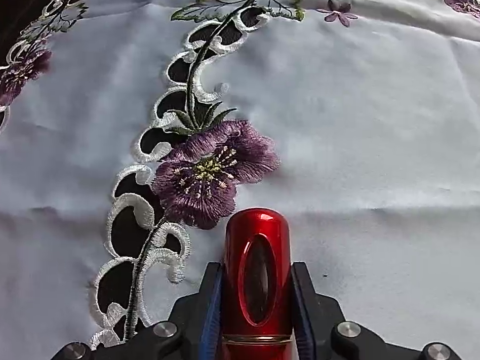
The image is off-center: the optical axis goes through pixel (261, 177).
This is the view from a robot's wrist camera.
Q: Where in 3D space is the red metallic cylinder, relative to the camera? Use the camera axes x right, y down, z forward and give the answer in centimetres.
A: (0.0, 3.5, 10.3)
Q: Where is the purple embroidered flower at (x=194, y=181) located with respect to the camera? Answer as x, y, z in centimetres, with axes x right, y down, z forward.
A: (-2.8, -0.5, 14.0)
